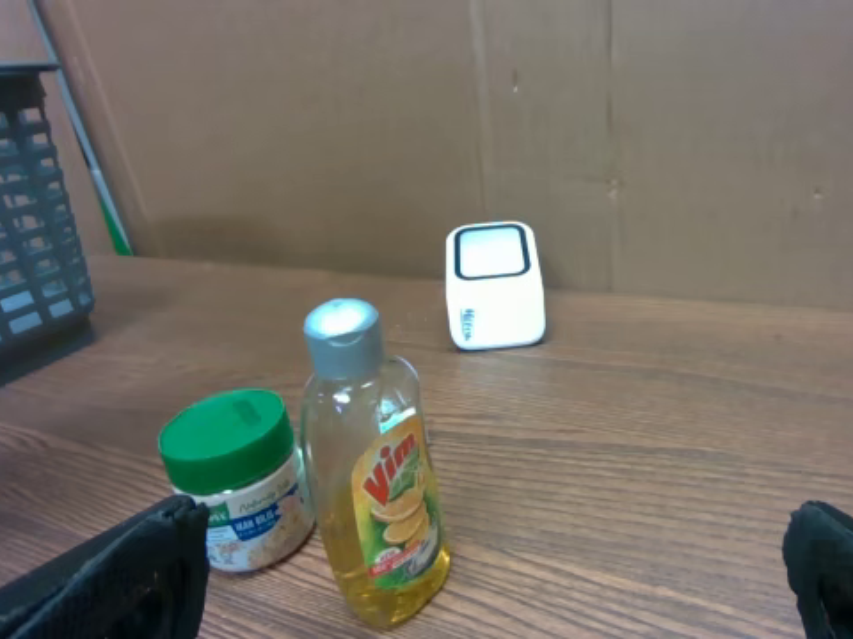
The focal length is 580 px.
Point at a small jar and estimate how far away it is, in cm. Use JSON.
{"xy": [230, 455], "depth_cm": 29.2}
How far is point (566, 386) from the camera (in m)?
0.478
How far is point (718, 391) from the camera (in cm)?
45.3
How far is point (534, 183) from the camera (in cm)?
63.2
